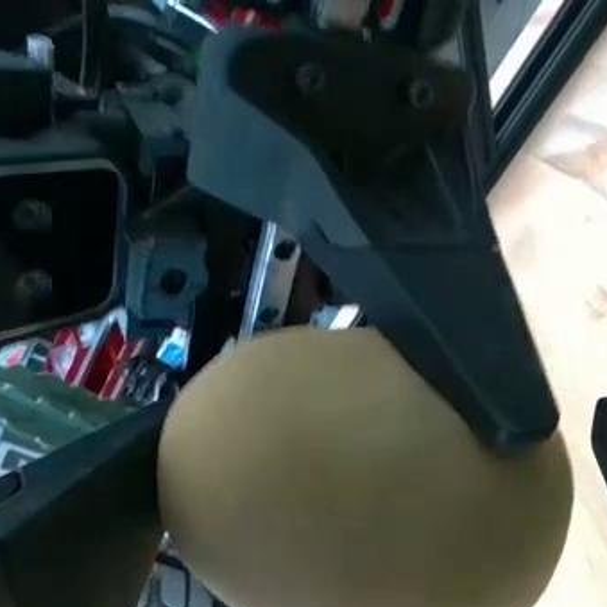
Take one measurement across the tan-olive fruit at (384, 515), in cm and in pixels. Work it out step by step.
True size ≈ 6.3 cm
Opposite edges: (180, 397), (533, 602)
Size in the image = √((533 − 180)² + (602 − 397)²) = 408 px
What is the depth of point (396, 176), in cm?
11.0
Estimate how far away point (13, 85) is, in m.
0.12
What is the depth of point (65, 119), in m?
0.13
